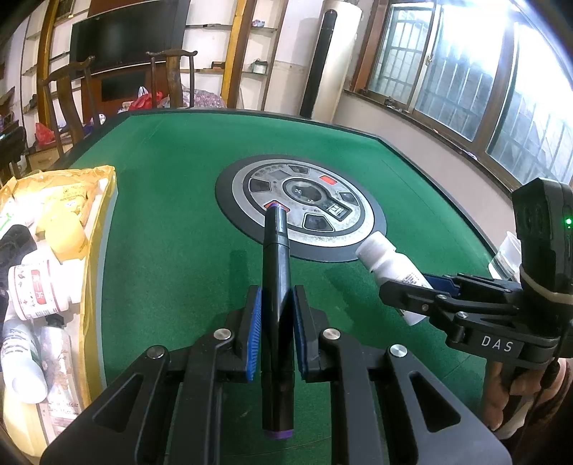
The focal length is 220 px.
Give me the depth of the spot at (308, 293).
17.3 centimeters

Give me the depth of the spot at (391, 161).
50.8 centimeters

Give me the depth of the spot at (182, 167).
27.9 centimeters

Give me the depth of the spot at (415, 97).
111.0 centimeters

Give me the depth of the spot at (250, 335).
8.0 centimeters

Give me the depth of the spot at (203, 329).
13.5 centimeters

